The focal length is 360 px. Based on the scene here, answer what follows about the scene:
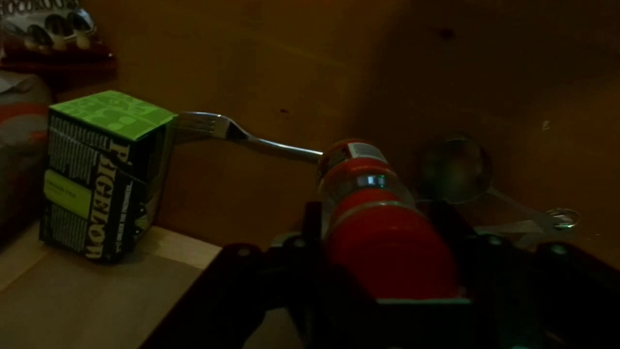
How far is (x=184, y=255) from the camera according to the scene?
37.5cm

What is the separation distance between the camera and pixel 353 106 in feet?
1.089

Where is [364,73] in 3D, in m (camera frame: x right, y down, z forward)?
(0.047, -0.092, 0.320)

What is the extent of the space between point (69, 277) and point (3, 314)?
0.164 feet

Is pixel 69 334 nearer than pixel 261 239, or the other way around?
pixel 69 334

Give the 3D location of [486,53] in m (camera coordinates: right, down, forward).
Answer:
(0.149, -0.105, 0.304)

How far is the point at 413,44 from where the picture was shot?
30.7 centimetres

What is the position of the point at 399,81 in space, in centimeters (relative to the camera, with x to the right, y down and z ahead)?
(7.9, -8.5, 31.9)

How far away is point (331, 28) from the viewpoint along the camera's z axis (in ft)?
1.013

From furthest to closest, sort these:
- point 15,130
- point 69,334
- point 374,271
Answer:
point 15,130
point 69,334
point 374,271

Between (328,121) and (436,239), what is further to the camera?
(328,121)

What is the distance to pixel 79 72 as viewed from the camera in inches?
13.43

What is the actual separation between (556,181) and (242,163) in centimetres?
30.5

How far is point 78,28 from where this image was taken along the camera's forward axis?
303 millimetres

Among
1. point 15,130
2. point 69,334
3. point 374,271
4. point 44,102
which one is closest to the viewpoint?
point 374,271

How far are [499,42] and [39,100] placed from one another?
41.1 centimetres

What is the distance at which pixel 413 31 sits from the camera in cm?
30.3

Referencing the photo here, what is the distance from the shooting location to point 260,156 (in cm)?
35.9

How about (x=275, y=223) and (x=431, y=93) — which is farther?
(x=275, y=223)

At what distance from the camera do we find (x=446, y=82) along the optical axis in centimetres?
31.6

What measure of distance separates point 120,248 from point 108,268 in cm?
4.1

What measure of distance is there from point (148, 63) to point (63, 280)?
0.679 feet

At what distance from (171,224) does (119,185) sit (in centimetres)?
13.0
